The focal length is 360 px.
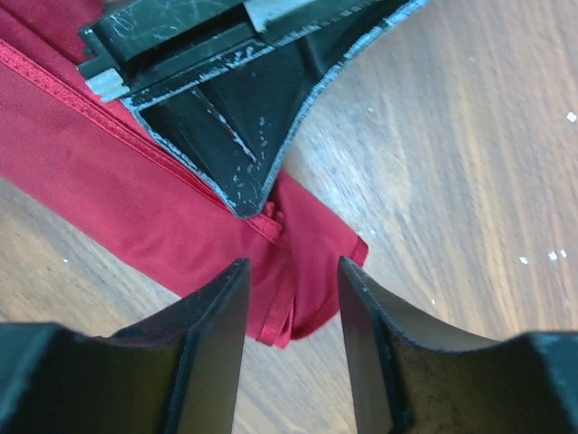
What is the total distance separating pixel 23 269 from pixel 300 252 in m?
0.148

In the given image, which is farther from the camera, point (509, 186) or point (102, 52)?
point (509, 186)

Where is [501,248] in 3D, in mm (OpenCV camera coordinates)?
(124, 15, 213)

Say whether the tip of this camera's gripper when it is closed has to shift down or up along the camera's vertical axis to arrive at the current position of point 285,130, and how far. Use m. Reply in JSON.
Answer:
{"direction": "up", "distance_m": 0.054}

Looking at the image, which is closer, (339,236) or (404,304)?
(404,304)

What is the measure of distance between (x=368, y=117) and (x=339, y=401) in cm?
18.0

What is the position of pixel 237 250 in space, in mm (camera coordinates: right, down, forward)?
(-30, 15, 186)

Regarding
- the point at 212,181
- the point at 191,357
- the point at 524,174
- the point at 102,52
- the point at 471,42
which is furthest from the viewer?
the point at 524,174

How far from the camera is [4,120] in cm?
16.5

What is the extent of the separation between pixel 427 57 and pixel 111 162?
0.546 ft

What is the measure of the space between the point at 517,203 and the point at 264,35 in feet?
0.594

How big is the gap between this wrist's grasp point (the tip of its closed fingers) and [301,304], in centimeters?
4.7

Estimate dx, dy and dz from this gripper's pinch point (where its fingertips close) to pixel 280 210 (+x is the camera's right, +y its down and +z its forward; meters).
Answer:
(-0.007, -0.024, 0.033)

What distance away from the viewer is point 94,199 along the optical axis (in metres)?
0.176

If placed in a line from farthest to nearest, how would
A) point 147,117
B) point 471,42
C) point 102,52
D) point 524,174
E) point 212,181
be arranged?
point 524,174 → point 471,42 → point 212,181 → point 147,117 → point 102,52

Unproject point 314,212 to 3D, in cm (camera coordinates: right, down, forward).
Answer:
(1.0, -0.6, 18.7)

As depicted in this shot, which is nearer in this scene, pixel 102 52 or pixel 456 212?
pixel 102 52

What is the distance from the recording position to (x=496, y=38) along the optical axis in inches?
7.03

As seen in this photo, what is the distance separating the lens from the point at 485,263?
0.215 metres

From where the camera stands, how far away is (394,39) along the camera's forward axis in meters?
0.174

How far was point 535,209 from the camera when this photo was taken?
0.208 m

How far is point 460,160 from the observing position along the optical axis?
195 millimetres

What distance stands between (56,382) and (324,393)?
0.222 meters

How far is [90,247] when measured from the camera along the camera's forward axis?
188 mm

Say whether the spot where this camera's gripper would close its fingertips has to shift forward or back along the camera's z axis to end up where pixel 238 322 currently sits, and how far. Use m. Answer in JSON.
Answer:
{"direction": "back", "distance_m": 0.033}

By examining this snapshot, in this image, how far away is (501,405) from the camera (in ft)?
0.120
